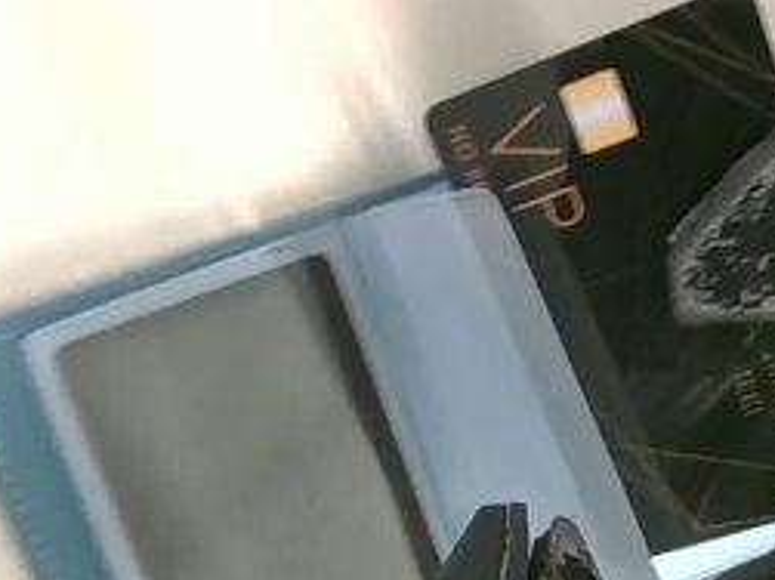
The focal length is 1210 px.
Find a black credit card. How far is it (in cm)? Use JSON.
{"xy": [736, 424], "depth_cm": 19.6}
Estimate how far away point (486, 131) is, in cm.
18.7
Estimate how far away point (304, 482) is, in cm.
23.3
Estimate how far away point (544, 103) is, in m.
0.184
